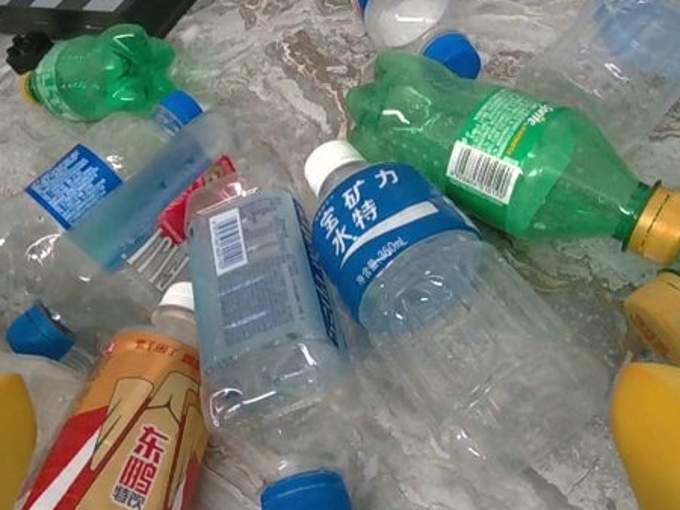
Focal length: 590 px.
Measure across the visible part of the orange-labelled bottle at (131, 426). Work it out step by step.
Real span ≈ 5.5 cm
Endpoints: (80, 399), (201, 463)
Span in the image = √((201 − 80)² + (463 − 399)²) = 137 px
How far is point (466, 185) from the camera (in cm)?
25.6
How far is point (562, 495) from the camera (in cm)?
21.2
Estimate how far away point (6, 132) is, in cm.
49.4
